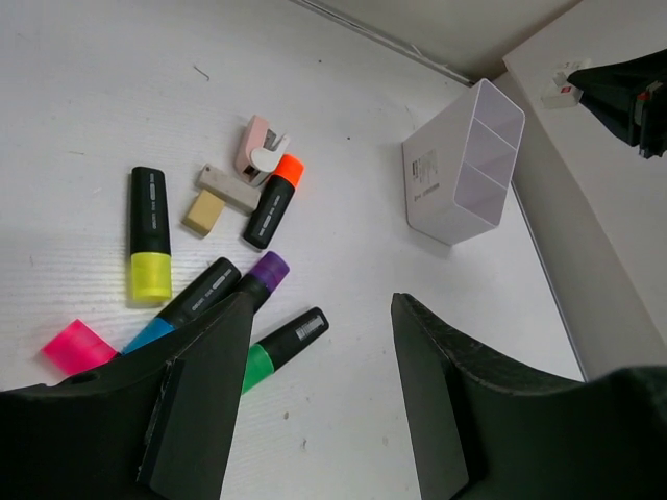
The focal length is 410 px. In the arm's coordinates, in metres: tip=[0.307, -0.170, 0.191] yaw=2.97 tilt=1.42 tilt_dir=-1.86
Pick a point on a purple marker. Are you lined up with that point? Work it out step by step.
Purple marker: at (265, 276)
Where the gripper would land if lowered vertically: (167, 381)
Offset right in the image ≈ 0.059 m
Offset up in the image ≈ 0.089 m
Image right, in the arm's axes = (cos(yaw), sin(yaw)) = (cos(2.97), sin(2.97)) = (-0.985, 0.171)
Image up, in the arm's axes = (-sin(yaw), cos(yaw)) = (-0.171, -0.985)
Move = offset right × image right + offset up × image up = 0.059 × (-0.985, 0.171) + 0.089 × (-0.171, -0.985) = (-0.073, -0.078) m
New position = tip + move = (0.307, -0.170) + (-0.073, -0.078) = (0.234, -0.248) m
Distance to move = √((-0.073)² + (-0.078)²) = 0.107 m
Lined up (within 0.02 m)? 0.107 ≥ 0.02, so no
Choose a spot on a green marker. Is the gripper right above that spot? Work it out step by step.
Green marker: at (293, 338)
Where the gripper would land if lowered vertically: (167, 381)
Offset right in the image ≈ 0.091 m
Offset up in the image ≈ 0.044 m
Image right, in the arm's axes = (cos(yaw), sin(yaw)) = (cos(2.97), sin(2.97)) = (-0.985, 0.171)
Image up, in the arm's axes = (-sin(yaw), cos(yaw)) = (-0.171, -0.985)
Move = offset right × image right + offset up × image up = 0.091 × (-0.985, 0.171) + 0.044 × (-0.171, -0.985) = (-0.097, -0.028) m
New position = tip + move = (0.307, -0.170) + (-0.097, -0.028) = (0.210, -0.198) m
Distance to move = √((-0.097)² + (-0.028)²) = 0.101 m
Lined up (within 0.02 m)? 0.101 ≥ 0.02, so no
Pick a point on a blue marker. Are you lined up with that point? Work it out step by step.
Blue marker: at (219, 280)
Where the gripper would land if lowered vertically: (167, 381)
Offset right in the image ≈ 0.020 m
Offset up in the image ≈ 0.077 m
Image right, in the arm's axes = (cos(yaw), sin(yaw)) = (cos(2.97), sin(2.97)) = (-0.985, 0.171)
Image up, in the arm's axes = (-sin(yaw), cos(yaw)) = (-0.171, -0.985)
Move = offset right × image right + offset up × image up = 0.020 × (-0.985, 0.171) + 0.077 × (-0.171, -0.985) = (-0.033, -0.072) m
New position = tip + move = (0.307, -0.170) + (-0.033, -0.072) = (0.274, -0.242) m
Distance to move = √((-0.033)² + (-0.072)²) = 0.079 m
Lined up (within 0.02 m)? 0.079 ≥ 0.02, so no
